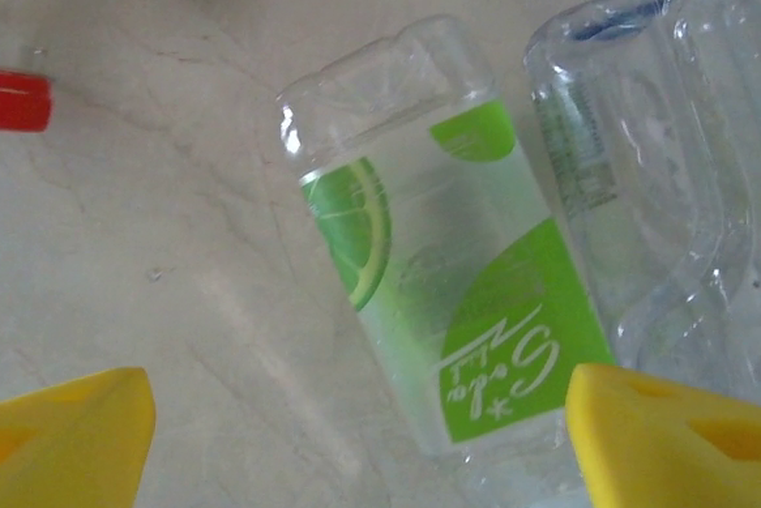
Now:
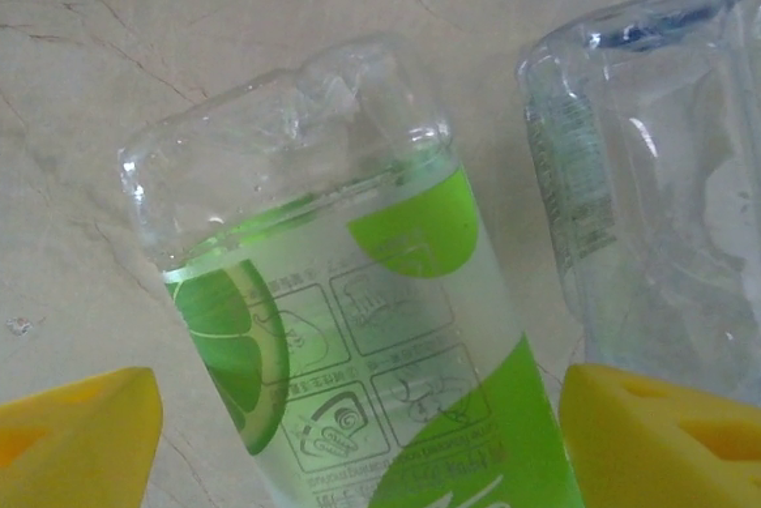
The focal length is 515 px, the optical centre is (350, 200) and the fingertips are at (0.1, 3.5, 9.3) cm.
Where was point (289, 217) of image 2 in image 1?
[390, 125]
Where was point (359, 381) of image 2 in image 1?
[438, 237]
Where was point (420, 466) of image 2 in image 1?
[483, 299]
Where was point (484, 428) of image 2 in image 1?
[526, 270]
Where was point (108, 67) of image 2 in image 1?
[230, 78]
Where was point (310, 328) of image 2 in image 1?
[405, 201]
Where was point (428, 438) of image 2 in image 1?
[487, 277]
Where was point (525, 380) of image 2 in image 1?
[554, 243]
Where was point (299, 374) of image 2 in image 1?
[397, 234]
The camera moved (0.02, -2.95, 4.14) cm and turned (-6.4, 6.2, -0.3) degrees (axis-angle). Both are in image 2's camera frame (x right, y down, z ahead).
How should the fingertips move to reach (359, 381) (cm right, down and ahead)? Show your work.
Same point in image 1: (438, 237)
Lens distortion: small
With the camera's turn undone = (438, 237) rotated by (6.4, -6.2, 0.3) degrees = (381, 180)
Parallax in y = 180 - 381 = -201 px
Pixels from centre = 180 - 200 = -20 px
Depth = (focal length · move down - pixels from centre · move ahead) / parallax = (515 · (-2.95) - (-20) · 4.14) / (-201) = (-1519.25 - (-82.8)) / (-201) = -1436.45 / (-201) = 7.1 cm
Right of the camera = (x - centre x) · depth / focal length = (359 - 350) · 7.1 / 515 = 0.1 cm
Down from the camera = (y - centre y) · depth / focal length = (381 - 200) · 7.1 / 515 = 2.5 cm
From the fingertips = (right, down, depth) - fingertips = (0.1, 2.5, 7.1) - (0.1, 3.5, 9.3) = (0.0, -1.0, -2.2) cm
Would the fingertips close on that exact spot? no
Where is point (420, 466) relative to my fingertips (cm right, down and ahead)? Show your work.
Same point in image 1: (483, 299)
Lens distortion: small
With the camera's turn undone = (483, 299) rotated by (6.4, -6.2, 0.3) degrees = (423, 239)
Parallax in y = 239 - 466 = -227 px
Pixels from centre = 239 - 200 = 39 px
Depth = (focal length · move down - pixels from centre · move ahead) / parallax = (515 · (-2.95) - 39 · 4.14) / (-227) = (-1519.25 - 161.46) / (-227) = -1680.71 / (-227) = 7.4 cm
Right of the camera = (x - centre x) · depth / focal length = (420 - 350) · 7.4 / 515 = 1.0 cm
Down from the camera = (y - centre y) · depth / focal length = (466 - 200) · 7.4 / 515 = 3.8 cm
From the fingertips = (right, down, depth) - fingertips = (1.0, 3.8, 7.4) - (0.1, 3.5, 9.3) = (0.9, 0.3, -1.9) cm
Would the fingertips close on that exact spot? yes
